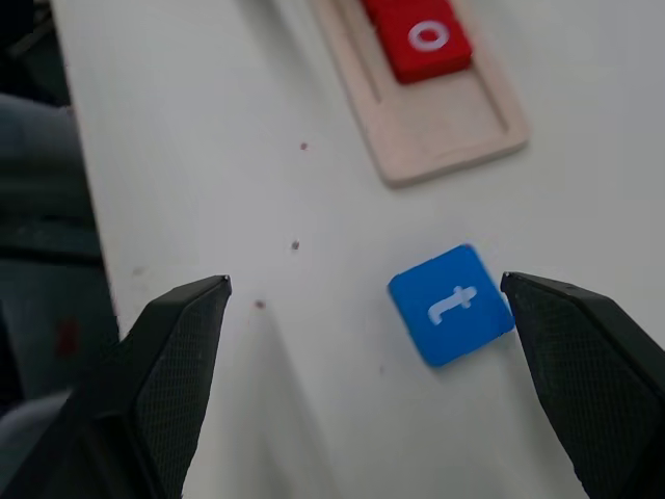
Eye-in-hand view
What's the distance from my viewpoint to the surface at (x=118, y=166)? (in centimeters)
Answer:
Approximately 15.2 centimeters.
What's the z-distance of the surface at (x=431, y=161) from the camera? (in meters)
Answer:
Looks like 0.143 meters.
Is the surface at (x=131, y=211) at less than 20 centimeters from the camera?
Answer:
Yes
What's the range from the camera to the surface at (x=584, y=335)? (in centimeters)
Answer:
Close to 7.1 centimeters.
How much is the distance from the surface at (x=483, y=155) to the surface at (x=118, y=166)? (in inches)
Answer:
~5.2 inches
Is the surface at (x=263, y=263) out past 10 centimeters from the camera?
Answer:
Yes
